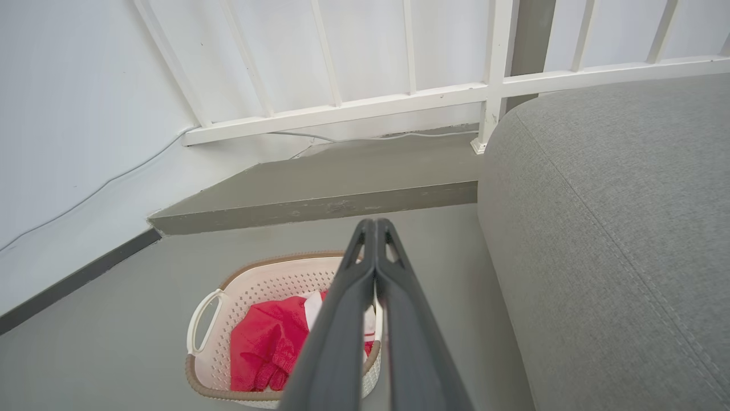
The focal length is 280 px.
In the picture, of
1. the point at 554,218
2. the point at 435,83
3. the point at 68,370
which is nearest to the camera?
the point at 554,218

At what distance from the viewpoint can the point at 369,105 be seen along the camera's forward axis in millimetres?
727

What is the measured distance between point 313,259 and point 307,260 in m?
0.01

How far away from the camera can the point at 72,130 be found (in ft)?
2.07

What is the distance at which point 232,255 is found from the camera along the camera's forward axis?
748 millimetres

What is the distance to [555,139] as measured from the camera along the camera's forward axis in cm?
33.8

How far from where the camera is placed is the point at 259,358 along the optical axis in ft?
1.46

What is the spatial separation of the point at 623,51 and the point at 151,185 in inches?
53.45

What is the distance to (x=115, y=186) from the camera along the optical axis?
2.411ft

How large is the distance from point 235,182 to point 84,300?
0.51 meters

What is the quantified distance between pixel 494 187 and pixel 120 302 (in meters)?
0.91

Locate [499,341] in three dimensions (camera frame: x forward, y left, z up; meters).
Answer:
(0.460, -0.223, -0.232)

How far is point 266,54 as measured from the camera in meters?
0.87

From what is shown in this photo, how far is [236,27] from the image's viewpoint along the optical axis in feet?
2.07

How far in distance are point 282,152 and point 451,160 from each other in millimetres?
612

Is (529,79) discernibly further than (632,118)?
Yes

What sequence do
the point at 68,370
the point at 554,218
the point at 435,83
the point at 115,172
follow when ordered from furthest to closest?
the point at 435,83 → the point at 115,172 → the point at 68,370 → the point at 554,218

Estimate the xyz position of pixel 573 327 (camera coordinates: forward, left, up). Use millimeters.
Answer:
(236, -180, -108)

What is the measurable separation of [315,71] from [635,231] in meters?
0.91

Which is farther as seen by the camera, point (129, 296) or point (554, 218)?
point (129, 296)

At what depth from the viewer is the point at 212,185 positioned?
91.6 centimetres

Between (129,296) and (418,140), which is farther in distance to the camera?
(418,140)

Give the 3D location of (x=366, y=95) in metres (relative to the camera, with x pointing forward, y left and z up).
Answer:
(0.973, -0.004, 0.374)
